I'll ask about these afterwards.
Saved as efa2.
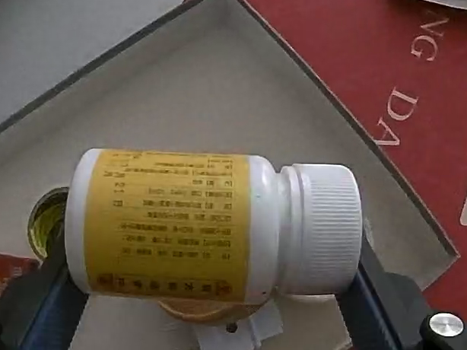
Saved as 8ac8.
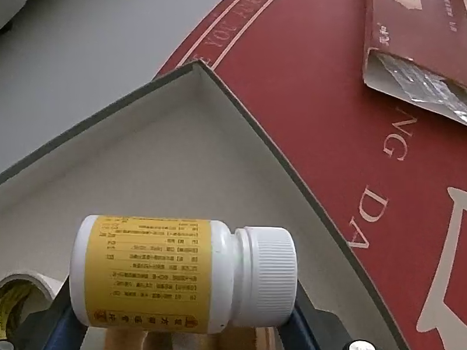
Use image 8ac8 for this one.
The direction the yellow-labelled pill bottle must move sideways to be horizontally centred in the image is right.
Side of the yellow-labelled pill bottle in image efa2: left.
